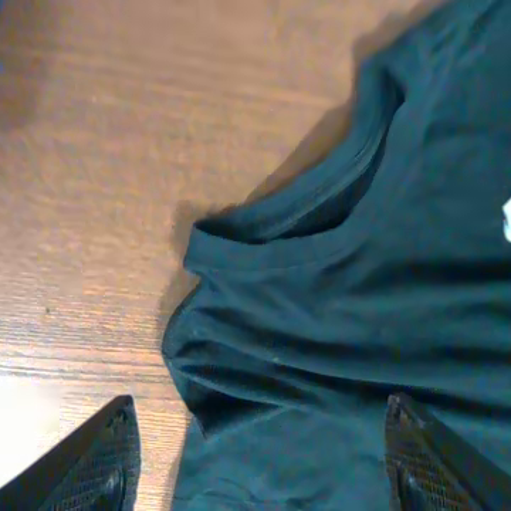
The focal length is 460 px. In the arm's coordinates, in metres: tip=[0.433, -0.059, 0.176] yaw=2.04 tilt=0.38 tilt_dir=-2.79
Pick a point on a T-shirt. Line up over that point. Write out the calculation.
T-shirt: at (473, 270)
Spot straight below the gripper: (249, 289)
Error right in the picture ≈ 0.138 m
Error up in the picture ≈ 0.011 m
Picture right, in the arm's axes = (cos(yaw), sin(yaw)) = (cos(2.04), sin(2.04)) = (-0.452, 0.892)
Picture up, in the arm's axes = (-sin(yaw), cos(yaw)) = (-0.892, -0.452)
Move = error right * picture right + error up * picture up = 0.138 * (-0.452, 0.892) + 0.011 * (-0.892, -0.452) = (-0.072, 0.118) m
New position = tip + move = (0.433, -0.059) + (-0.072, 0.118) = (0.361, 0.059) m
Length of the move = sqrt((-0.072)^2 + 0.118^2) = 0.138 m
Lined up already (within 0.02 m)? 0.138 >= 0.02, so no
